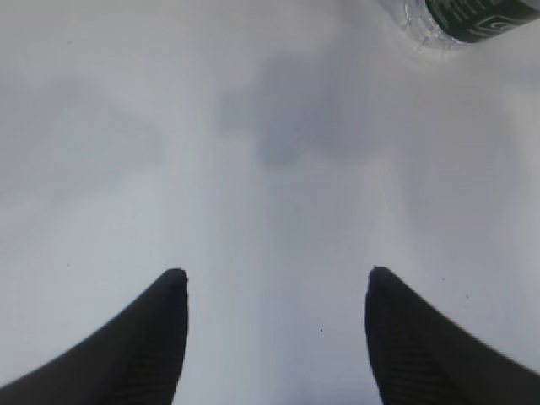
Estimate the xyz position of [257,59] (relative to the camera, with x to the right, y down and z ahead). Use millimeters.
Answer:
(-7, -76, 244)

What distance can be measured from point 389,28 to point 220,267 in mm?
179

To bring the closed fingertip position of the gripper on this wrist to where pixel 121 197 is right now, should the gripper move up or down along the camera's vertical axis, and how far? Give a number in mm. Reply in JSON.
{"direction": "up", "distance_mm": 27}

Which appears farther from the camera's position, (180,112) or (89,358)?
(180,112)

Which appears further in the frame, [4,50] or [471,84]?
[471,84]

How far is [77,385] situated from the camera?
0.066 meters

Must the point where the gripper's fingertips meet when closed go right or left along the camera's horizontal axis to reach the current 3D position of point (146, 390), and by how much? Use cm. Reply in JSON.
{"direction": "left", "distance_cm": 2.7}

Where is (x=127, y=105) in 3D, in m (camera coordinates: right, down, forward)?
(-0.080, -0.047, 0.234)

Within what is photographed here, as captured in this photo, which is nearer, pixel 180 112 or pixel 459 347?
pixel 459 347

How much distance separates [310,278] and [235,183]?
0.250 feet

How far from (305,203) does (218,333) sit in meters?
0.095

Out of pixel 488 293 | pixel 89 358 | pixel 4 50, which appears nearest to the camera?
pixel 89 358

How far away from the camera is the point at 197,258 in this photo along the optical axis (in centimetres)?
24.7

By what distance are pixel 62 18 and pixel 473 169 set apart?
262 millimetres

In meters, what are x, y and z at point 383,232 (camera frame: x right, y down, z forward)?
(0.073, 0.028, 0.267)

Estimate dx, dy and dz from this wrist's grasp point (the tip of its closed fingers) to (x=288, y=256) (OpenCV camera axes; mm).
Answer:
(9, 10, 136)

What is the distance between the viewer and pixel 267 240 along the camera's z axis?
0.254 meters

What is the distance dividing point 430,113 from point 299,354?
0.174m

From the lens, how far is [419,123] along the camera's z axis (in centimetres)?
26.6

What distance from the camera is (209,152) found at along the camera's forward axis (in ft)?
0.799

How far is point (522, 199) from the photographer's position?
28.3 cm

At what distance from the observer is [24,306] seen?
23.3 cm

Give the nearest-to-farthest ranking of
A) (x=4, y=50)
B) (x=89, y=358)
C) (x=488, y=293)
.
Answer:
(x=89, y=358), (x=4, y=50), (x=488, y=293)

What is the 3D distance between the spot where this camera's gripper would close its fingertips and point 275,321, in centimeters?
14.7

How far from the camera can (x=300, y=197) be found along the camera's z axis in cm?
25.5

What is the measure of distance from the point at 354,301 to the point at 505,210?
120mm

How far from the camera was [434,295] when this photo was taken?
0.909 ft
